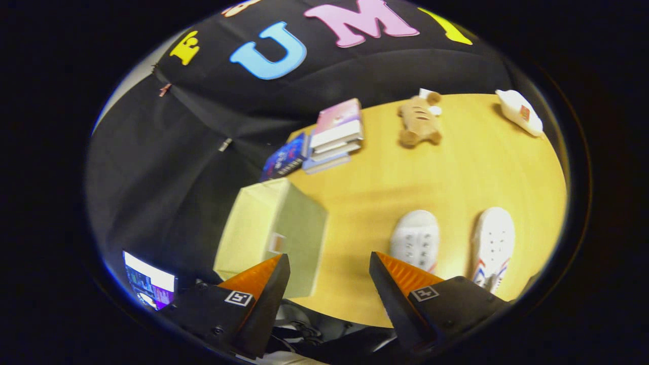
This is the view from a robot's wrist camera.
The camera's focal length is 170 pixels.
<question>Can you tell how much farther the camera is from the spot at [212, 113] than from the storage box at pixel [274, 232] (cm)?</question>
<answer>54.1 cm.</answer>
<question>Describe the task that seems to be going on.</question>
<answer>The gripper seems to be about to pick up or tidy away the white shoes on the table.</answer>
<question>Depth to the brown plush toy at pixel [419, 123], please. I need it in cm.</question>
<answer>36.0 cm.</answer>
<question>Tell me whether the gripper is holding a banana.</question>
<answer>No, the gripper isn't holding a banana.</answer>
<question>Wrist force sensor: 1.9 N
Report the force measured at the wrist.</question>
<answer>1.9 N</answer>
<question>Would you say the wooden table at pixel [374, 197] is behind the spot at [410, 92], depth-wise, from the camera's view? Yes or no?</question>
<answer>No.</answer>
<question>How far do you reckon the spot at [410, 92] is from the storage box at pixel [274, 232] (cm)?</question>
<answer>75.2 cm.</answer>
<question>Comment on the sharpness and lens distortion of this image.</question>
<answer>The image is slightly blurry, with strong fisheye distortion and dark edges around a round view.</answer>
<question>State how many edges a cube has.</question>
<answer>12 edges</answer>
